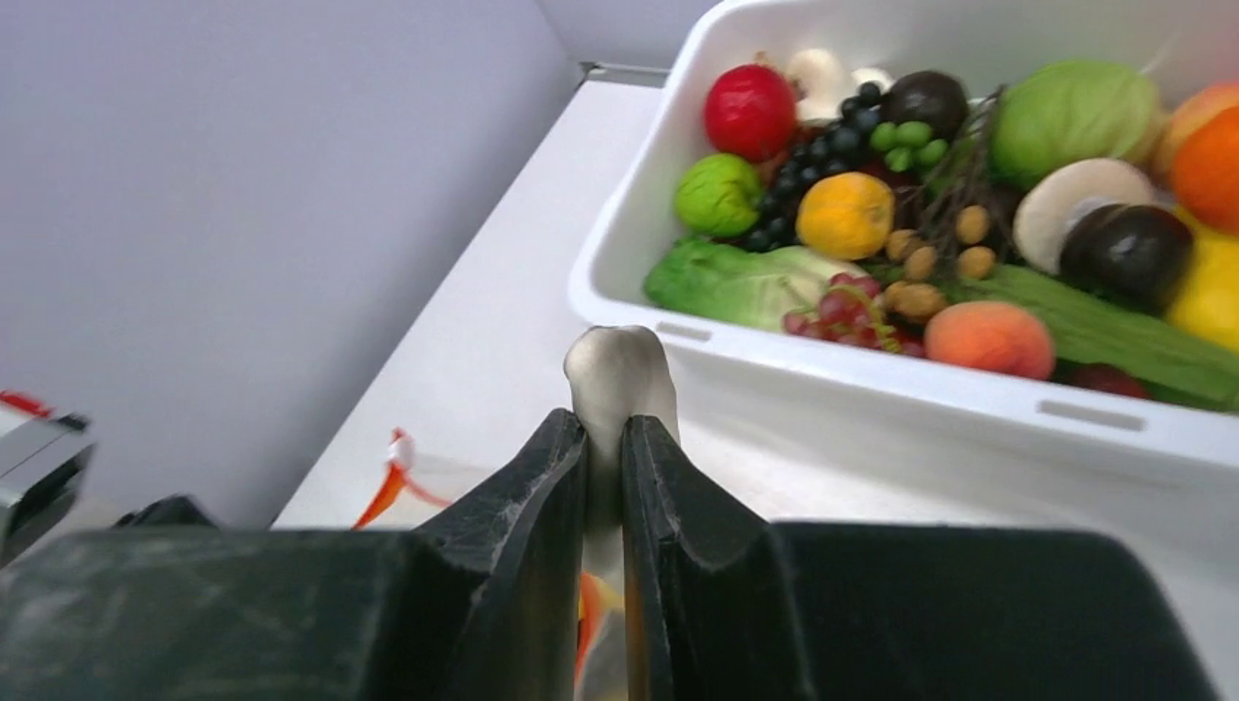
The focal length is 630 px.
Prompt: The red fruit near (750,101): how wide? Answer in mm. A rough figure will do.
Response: About 69 mm.

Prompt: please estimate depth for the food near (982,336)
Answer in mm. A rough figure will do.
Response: About 344 mm.

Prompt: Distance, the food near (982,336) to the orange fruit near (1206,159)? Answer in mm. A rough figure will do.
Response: About 159 mm.

